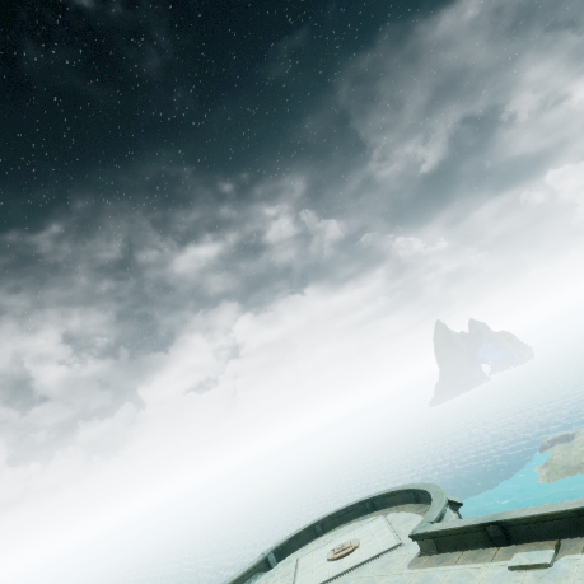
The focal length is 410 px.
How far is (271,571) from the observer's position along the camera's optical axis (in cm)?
2371

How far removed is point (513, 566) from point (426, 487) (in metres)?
9.91

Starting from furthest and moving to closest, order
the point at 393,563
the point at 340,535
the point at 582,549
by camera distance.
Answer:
the point at 340,535 > the point at 393,563 > the point at 582,549

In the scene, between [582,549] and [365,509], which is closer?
[582,549]

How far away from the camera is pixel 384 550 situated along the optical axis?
18665 mm

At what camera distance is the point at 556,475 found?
4590 centimetres

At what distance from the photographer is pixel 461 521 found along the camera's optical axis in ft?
52.0

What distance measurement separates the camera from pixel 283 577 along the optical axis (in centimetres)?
2193

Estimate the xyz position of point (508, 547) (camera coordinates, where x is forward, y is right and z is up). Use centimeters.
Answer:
(1414, 759, -906)

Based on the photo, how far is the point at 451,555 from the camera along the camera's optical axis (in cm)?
1552

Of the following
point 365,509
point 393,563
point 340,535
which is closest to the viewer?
point 393,563

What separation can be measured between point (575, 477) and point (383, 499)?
32.1 metres

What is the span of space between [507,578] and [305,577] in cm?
1110

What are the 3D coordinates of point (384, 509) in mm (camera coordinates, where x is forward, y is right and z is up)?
(25354, 5835, -13824)

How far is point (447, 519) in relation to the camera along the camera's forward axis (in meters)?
18.4

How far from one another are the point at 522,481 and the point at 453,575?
1760 inches

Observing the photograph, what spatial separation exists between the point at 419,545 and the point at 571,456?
137 ft

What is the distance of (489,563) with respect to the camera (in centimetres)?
1374

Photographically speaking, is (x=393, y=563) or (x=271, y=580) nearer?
(x=393, y=563)

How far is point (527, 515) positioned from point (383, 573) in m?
6.57

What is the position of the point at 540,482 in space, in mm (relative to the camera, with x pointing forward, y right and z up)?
(46998, 28855, -22465)

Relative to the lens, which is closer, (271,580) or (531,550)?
(531,550)

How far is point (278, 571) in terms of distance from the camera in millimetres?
23169
